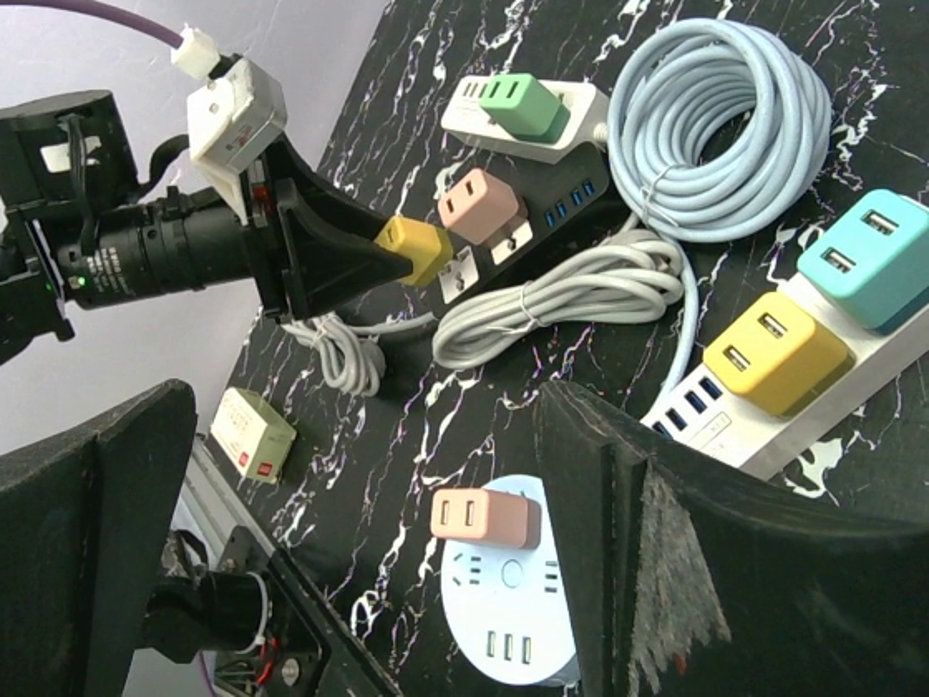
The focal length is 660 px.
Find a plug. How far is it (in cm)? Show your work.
Location: (775, 357)
Edges: (740, 395), (815, 320)
Size in the image = sqrt((815 - 740)**2 + (395 - 320)**2) = 106 px
True size ~ 3.8 cm
Distance = focal length * true size / size in the image = 660 * 3.8 / 106 = 23.7 cm
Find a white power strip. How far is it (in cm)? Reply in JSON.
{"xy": [732, 432], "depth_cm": 28.9}
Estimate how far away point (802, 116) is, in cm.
29.4
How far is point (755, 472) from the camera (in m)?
0.290
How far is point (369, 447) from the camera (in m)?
0.532
